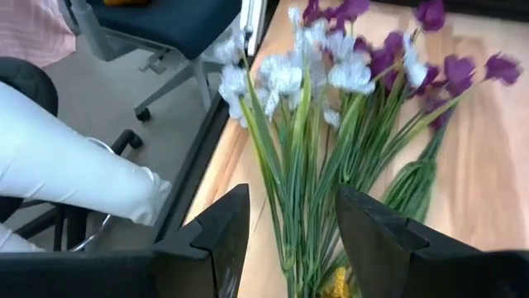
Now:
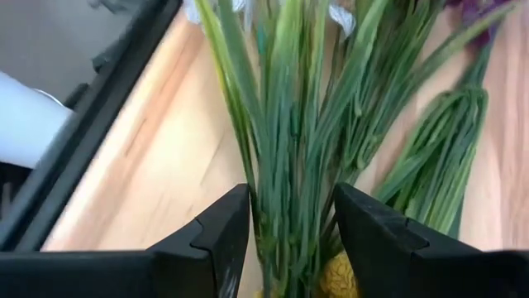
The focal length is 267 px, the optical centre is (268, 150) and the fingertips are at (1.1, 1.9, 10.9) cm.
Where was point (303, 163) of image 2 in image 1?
[308, 214]
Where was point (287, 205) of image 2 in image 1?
[300, 238]
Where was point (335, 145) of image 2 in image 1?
[329, 198]
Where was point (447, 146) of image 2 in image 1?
[404, 204]
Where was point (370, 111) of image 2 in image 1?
[355, 176]
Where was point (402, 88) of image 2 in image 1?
[378, 160]
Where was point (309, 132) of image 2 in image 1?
[311, 193]
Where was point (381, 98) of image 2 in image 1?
[362, 168]
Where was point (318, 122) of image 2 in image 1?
[317, 186]
